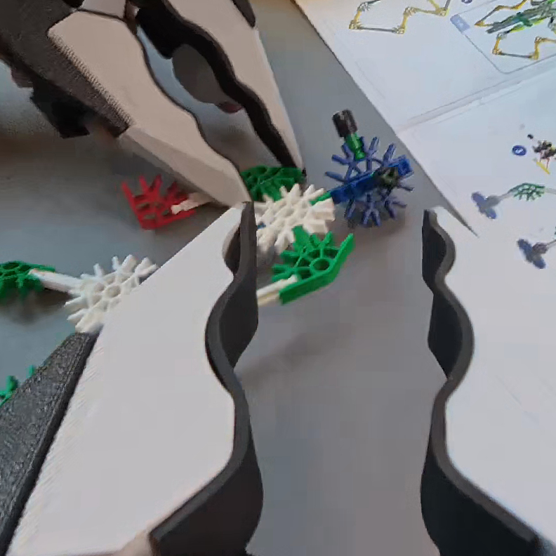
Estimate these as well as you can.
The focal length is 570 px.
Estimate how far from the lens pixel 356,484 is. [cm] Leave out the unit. 19.1
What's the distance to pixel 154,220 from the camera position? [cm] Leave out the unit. 25.7
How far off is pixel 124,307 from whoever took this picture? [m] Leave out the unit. 0.104
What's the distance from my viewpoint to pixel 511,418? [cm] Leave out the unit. 7.5
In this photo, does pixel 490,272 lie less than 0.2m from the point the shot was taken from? yes
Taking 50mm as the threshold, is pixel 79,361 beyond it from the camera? yes
